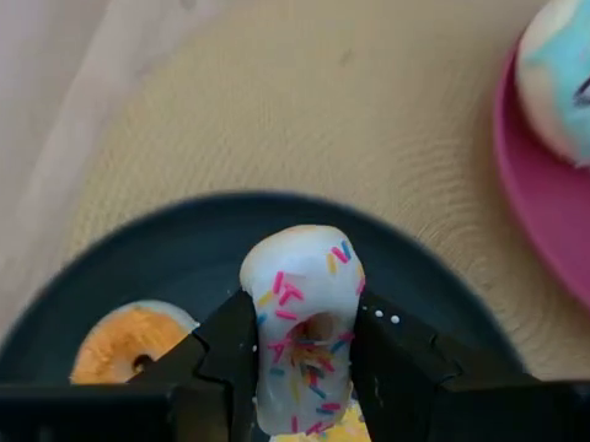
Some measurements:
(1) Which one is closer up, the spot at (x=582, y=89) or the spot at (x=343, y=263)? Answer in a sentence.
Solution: Between the spot at (x=582, y=89) and the spot at (x=343, y=263), the one that comes first in depth is the spot at (x=343, y=263).
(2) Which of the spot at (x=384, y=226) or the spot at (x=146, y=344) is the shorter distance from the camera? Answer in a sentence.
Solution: Between the spot at (x=384, y=226) and the spot at (x=146, y=344), the lens is nearest to the spot at (x=146, y=344).
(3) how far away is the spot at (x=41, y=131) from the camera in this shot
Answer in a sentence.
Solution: The picture puts the spot at (x=41, y=131) at a depth of 0.190 m.
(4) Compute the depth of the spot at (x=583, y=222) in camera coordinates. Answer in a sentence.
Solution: From the lens, the spot at (x=583, y=222) is about 0.183 m away.
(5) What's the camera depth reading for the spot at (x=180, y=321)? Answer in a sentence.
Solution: The depth at the spot at (x=180, y=321) is 0.143 m.
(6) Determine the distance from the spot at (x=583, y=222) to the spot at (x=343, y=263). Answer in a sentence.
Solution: The real-world distance between the spot at (x=583, y=222) and the spot at (x=343, y=263) is approximately 0.145 m.
